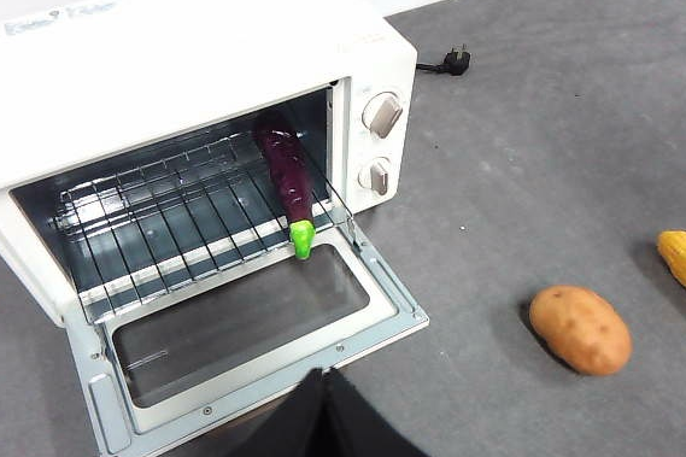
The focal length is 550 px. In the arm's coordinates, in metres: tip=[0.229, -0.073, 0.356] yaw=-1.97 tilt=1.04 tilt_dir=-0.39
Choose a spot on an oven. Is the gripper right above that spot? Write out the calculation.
Oven: at (145, 71)
Where the gripper would land: below the picture
Offset right in the picture ≈ -0.145 m
Offset up in the picture ≈ 0.347 m
Picture right, in the arm's axes = (cos(yaw), sin(yaw)) = (cos(-1.97), sin(-1.97)) = (-0.389, -0.921)
Picture up, in the arm's axes = (-sin(yaw), cos(yaw)) = (0.921, -0.389)
Move = offset right × picture right + offset up × picture up = -0.145 × (-0.389, -0.921) + 0.347 × (0.921, -0.389) = (0.376, -0.001) m
Target = tip + move = (0.229, -0.073) + (0.376, -0.001) = (0.605, -0.074) m
Distance to move = √(0.376² + (-0.001)²) = 0.376 m
Lined up (within 0.02 m)? 0.376 ≥ 0.02, so no
